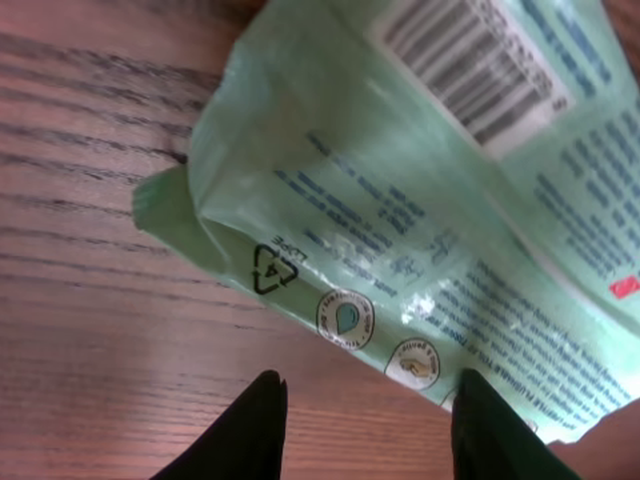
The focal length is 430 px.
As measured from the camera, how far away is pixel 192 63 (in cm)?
7.5

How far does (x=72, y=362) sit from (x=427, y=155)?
10.9cm

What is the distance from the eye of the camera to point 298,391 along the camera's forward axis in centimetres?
13.6

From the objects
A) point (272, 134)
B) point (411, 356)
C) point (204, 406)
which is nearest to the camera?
point (272, 134)

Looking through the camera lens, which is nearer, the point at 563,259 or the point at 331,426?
the point at 563,259

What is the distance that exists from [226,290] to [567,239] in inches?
2.99

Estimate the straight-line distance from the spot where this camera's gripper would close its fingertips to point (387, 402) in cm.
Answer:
5.4

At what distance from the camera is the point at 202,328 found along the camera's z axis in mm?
116

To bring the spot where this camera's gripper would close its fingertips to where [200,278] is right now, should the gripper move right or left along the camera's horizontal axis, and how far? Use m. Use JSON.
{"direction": "left", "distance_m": 0.036}

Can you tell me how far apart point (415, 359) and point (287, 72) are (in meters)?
0.060

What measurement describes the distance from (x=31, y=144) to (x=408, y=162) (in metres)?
0.068

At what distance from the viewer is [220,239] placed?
7.7 centimetres

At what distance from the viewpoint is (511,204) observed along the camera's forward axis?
0.232ft

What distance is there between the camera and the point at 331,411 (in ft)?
0.473

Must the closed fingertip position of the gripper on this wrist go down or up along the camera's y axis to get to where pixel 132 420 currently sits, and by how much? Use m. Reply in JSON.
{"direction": "down", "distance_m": 0.022}

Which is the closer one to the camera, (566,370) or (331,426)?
(566,370)

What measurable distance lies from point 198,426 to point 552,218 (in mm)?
125

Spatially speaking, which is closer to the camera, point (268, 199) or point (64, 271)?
point (268, 199)

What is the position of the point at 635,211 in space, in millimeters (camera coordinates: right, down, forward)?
(55, -5, 70)

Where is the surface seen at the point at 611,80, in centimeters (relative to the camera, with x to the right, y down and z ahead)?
(4.2, -2.3, 5.8)

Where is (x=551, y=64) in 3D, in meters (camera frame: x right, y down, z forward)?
(0.032, -0.024, 0.057)

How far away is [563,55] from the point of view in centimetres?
5.6

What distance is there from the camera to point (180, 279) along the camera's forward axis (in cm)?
10.5

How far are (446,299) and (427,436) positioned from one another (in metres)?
0.101

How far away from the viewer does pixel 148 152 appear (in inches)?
3.34

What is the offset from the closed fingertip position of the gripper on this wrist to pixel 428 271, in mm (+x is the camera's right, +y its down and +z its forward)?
(11, -28, -16)

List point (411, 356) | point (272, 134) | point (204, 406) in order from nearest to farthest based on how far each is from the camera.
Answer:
point (272, 134), point (411, 356), point (204, 406)
